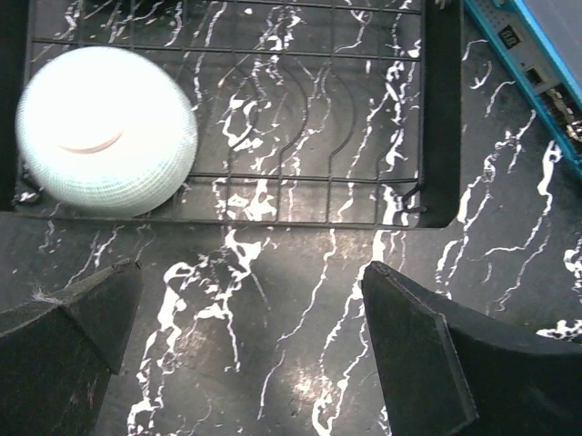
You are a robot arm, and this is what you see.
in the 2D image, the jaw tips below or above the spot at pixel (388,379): Above
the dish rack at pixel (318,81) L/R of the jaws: Right
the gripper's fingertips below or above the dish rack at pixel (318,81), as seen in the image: Below
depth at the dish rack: 30.6 cm
